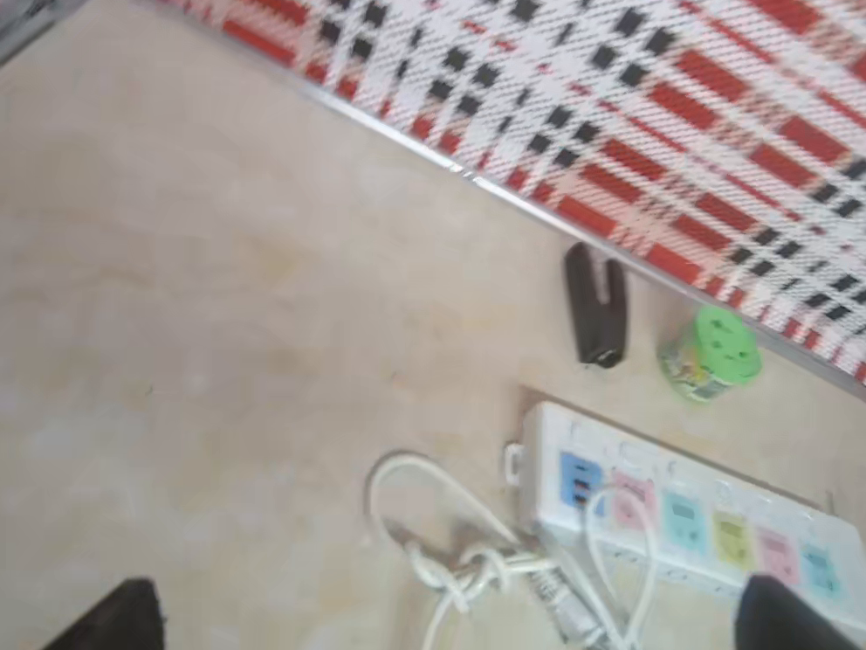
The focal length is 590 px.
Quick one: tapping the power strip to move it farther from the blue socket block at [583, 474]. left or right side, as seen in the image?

left

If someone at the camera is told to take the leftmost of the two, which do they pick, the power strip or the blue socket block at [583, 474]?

the blue socket block

